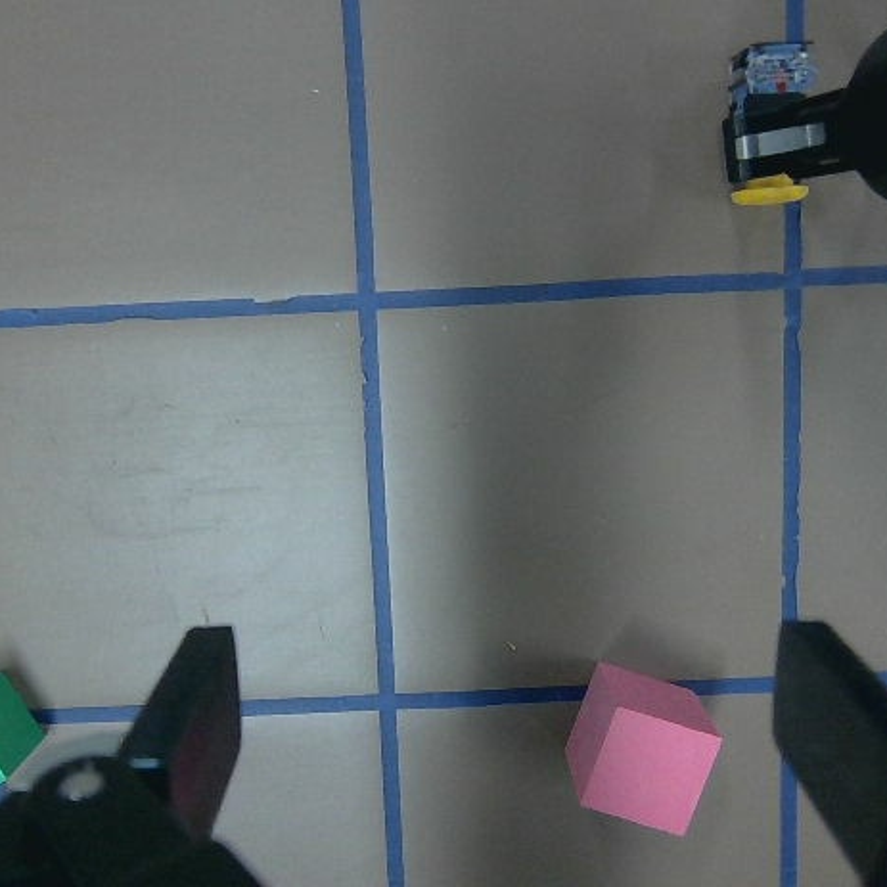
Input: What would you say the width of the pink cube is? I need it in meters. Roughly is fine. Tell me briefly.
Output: roughly 0.08 meters
